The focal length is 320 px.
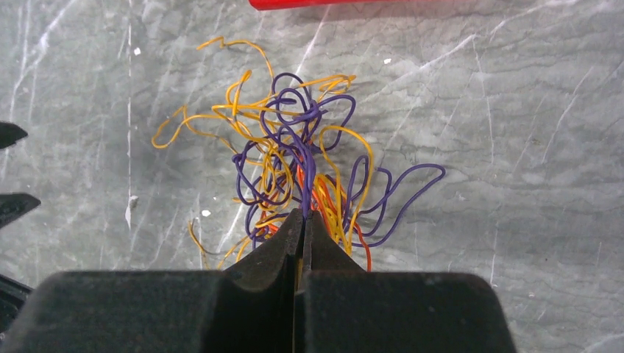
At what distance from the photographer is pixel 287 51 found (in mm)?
208

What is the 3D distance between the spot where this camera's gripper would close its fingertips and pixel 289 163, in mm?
58

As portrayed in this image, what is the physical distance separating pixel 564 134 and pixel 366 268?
131 millimetres

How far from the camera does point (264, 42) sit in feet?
0.701

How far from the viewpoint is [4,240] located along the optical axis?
363 mm

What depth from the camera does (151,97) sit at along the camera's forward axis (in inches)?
10.09

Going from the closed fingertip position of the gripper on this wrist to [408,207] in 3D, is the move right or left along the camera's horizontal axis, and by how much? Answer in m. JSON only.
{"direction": "right", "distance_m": 0.060}

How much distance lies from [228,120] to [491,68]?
0.558ft

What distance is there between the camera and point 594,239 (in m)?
0.159

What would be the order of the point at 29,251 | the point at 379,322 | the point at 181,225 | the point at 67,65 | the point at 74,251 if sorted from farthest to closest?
1. the point at 29,251
2. the point at 74,251
3. the point at 67,65
4. the point at 181,225
5. the point at 379,322

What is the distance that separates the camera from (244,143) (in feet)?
0.749

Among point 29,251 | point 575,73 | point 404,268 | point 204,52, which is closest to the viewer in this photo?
point 575,73

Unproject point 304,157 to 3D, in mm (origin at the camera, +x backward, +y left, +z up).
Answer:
(-177, 7, 10)

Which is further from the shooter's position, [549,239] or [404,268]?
[404,268]

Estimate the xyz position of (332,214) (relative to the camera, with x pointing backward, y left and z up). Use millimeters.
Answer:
(-192, -9, -24)

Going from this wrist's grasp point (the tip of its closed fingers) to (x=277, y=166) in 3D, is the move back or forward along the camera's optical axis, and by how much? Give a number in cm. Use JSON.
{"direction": "forward", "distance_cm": 5.3}

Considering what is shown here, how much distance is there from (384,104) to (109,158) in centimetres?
24.6

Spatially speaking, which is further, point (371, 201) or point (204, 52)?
point (204, 52)

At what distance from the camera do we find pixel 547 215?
6.51 inches

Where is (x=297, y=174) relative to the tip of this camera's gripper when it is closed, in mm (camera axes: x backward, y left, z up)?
(-45, 6, 19)

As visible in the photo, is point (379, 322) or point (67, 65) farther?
point (67, 65)

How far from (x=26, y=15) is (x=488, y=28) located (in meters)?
0.399

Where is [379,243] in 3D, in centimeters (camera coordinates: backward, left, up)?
(-20.0, -3.9, -4.3)

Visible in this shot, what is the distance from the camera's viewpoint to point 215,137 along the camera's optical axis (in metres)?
0.237

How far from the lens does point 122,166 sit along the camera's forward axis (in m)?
0.278

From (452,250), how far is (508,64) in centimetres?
10.5

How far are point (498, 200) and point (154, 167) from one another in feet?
0.824
